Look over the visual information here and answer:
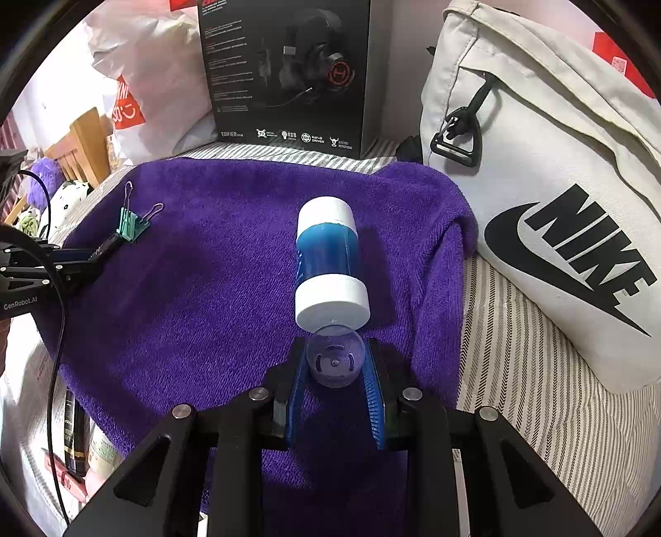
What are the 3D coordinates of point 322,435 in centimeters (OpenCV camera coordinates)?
(-0.6, 7.2, 10.3)

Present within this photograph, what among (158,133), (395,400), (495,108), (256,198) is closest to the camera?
(395,400)

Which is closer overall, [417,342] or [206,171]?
[417,342]

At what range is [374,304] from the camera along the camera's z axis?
14.4 cm

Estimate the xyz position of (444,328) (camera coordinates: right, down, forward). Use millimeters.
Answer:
(49, 21, 106)

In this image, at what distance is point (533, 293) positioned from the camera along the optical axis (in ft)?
0.447

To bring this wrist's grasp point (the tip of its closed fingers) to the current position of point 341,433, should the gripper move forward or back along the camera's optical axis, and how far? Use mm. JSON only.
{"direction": "back", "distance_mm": 26}

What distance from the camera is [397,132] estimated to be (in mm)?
287

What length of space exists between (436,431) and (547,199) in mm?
134

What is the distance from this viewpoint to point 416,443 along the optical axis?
5.5 centimetres

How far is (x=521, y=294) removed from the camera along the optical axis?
0.513 feet

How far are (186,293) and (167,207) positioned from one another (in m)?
0.120

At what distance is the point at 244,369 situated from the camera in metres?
0.121

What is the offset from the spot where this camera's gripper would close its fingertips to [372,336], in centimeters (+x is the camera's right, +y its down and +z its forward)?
(1.8, -0.7, 0.3)

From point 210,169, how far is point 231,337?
6.07 inches

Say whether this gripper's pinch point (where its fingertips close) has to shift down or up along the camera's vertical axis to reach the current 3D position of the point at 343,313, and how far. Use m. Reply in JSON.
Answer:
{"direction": "up", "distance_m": 0.022}

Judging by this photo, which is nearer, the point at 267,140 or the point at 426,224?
the point at 426,224

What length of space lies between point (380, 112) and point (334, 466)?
13.46 inches

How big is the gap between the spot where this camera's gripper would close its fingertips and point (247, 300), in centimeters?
6.2

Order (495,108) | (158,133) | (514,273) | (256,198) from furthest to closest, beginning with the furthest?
1. (158,133)
2. (256,198)
3. (514,273)
4. (495,108)

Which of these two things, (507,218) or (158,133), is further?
(158,133)

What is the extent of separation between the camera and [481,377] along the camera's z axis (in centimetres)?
12.2

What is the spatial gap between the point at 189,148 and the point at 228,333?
312mm

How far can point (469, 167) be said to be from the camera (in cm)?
13.6

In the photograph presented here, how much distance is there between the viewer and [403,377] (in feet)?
0.290

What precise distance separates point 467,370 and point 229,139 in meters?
0.372

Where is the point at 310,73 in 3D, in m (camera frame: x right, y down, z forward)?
(-0.025, -0.206, 0.190)
